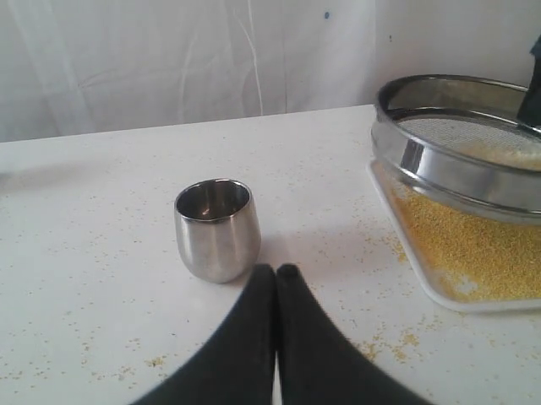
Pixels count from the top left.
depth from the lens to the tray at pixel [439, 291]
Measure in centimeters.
The tray at pixel [439, 291] sits about 35.2 cm away.

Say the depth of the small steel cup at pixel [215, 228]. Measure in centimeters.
Approximately 33.2 cm.

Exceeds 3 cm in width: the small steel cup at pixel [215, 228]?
yep

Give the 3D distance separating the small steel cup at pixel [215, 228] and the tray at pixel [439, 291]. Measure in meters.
Looks like 0.195 m.

